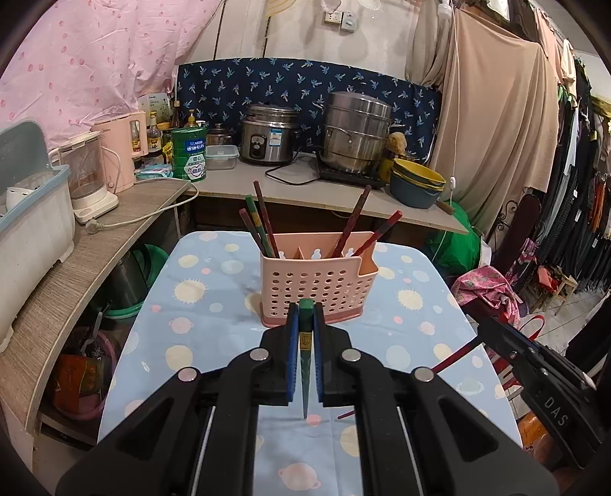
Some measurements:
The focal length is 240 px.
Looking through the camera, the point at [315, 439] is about 229 millimeters away.
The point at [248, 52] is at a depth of 928 millimeters.
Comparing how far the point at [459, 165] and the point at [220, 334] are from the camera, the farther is the point at [459, 165].
